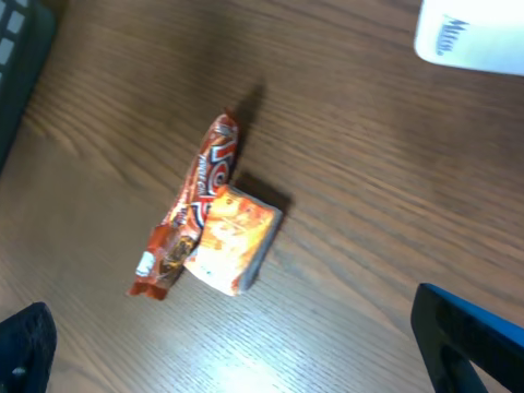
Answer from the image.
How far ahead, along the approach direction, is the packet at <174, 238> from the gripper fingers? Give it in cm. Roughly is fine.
18
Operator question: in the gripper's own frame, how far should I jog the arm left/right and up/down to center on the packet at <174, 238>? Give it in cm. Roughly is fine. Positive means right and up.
[-4, -8]
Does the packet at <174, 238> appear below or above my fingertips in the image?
above
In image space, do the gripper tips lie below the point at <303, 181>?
yes
